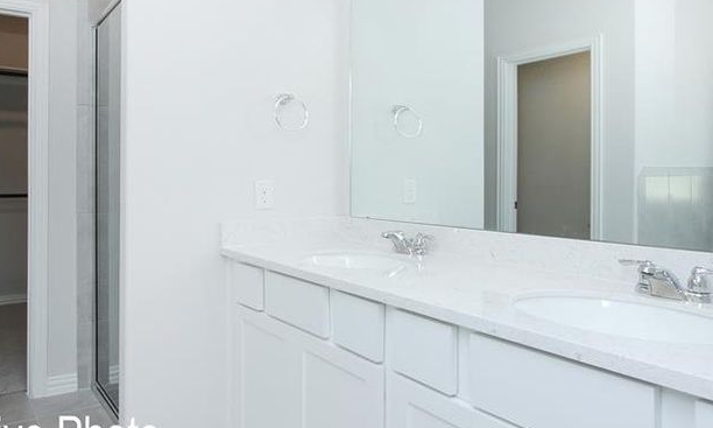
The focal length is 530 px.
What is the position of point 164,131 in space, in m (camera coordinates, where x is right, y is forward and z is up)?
(-0.71, 1.89, 0.31)

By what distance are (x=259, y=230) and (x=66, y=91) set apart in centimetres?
137

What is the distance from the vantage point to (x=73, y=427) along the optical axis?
233 cm

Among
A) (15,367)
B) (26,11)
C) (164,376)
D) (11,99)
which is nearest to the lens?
(164,376)

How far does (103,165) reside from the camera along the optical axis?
8.00 ft

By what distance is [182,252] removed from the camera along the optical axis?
1.97m

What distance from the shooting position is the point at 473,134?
73.9 inches

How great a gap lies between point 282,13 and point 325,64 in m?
0.29

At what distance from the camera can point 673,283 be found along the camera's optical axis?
129cm

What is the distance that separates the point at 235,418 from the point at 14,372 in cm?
162

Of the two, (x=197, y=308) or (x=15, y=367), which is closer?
(x=197, y=308)

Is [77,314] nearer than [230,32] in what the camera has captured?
No

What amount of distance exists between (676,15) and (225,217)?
157 centimetres

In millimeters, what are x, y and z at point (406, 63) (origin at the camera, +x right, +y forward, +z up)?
(194, 2135, 612)

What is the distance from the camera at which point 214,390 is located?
209 cm

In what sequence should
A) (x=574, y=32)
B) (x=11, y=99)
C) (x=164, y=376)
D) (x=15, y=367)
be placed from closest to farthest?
(x=574, y=32), (x=164, y=376), (x=15, y=367), (x=11, y=99)

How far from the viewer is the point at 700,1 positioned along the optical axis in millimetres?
1307

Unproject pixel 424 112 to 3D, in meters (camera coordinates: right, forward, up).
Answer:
(0.26, 2.08, 0.40)

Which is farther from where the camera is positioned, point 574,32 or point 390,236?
point 390,236

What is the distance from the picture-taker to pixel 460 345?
119 centimetres

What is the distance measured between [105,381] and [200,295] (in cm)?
91

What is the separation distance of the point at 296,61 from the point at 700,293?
1.62m
